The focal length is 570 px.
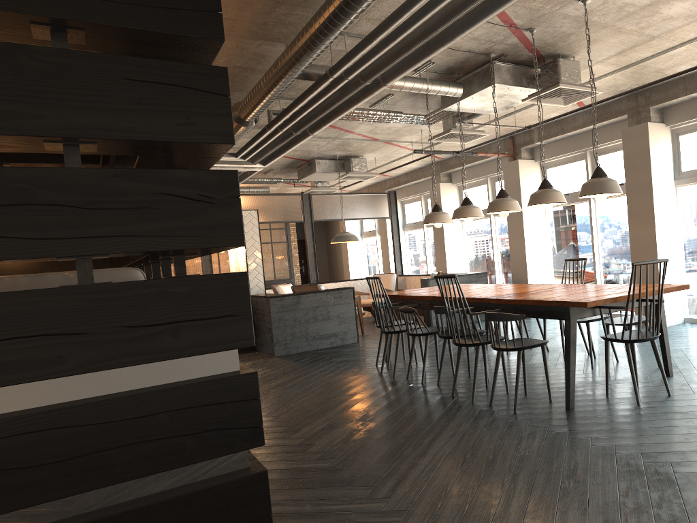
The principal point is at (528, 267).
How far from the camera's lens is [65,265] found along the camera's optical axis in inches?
229

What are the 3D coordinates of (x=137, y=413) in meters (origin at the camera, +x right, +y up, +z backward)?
(-1.34, -0.50, -1.94)

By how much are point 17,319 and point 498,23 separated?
13.1 feet

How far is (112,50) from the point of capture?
2.13m

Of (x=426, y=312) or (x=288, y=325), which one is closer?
(x=288, y=325)

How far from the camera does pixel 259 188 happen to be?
12129 mm

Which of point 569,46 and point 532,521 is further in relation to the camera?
point 569,46

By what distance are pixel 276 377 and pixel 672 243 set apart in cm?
510

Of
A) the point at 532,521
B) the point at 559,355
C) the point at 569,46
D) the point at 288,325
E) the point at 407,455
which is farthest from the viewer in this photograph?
the point at 288,325

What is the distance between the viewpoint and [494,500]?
272cm

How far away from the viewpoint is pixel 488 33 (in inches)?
196

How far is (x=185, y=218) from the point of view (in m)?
2.04

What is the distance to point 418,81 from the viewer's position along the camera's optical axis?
5.60 meters

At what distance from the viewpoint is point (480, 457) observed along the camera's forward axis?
331 centimetres

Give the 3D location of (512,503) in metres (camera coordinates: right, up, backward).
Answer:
(-0.07, -1.12, -2.67)

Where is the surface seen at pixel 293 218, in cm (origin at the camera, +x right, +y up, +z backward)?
(-492, 103, -1189)

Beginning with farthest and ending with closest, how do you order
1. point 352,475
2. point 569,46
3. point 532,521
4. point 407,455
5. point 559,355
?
point 559,355, point 569,46, point 407,455, point 352,475, point 532,521

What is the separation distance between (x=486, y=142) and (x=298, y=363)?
3951mm

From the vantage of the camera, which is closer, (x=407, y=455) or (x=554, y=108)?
(x=407, y=455)

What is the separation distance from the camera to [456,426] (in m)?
3.93

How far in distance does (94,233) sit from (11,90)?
1.59 ft

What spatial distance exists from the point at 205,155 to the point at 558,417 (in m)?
2.69

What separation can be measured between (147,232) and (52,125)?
420 mm
